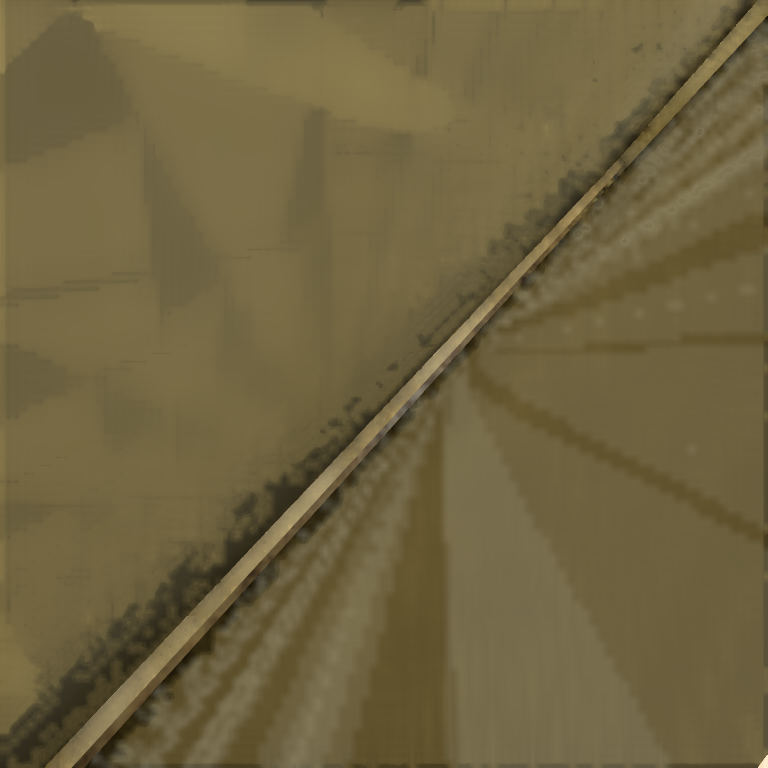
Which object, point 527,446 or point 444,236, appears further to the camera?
point 444,236

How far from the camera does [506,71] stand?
8.8 cm

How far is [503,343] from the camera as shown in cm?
16.0

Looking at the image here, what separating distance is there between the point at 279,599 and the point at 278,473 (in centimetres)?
15.9

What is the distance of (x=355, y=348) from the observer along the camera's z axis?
176 mm

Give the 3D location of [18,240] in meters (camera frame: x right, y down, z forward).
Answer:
(-0.040, -0.016, 0.033)

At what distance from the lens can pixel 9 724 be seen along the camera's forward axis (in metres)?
0.172

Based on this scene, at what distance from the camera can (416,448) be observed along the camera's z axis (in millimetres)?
132

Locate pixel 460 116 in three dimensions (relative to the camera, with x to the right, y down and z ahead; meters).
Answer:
(0.022, -0.076, 0.086)

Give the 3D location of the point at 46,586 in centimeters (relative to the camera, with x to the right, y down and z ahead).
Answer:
(-10.4, 6.2, 9.3)

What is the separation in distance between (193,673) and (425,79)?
1.055ft

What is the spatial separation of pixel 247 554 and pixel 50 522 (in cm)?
83.7

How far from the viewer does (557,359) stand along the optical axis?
0.061m

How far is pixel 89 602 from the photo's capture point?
132mm

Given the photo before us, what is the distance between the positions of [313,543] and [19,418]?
0.175 m

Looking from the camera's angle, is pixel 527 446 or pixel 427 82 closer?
pixel 527 446

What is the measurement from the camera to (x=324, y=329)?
11.9cm

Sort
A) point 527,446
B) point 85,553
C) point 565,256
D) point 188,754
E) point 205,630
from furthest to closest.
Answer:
point 205,630 > point 565,256 > point 85,553 > point 188,754 > point 527,446

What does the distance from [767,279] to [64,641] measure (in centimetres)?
25.6

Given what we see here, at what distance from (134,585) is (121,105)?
22.7 cm

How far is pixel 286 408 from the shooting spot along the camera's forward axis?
0.508 ft

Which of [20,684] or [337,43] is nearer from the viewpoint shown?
[337,43]

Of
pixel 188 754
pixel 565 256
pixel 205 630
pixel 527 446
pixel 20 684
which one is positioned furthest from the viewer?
pixel 205 630
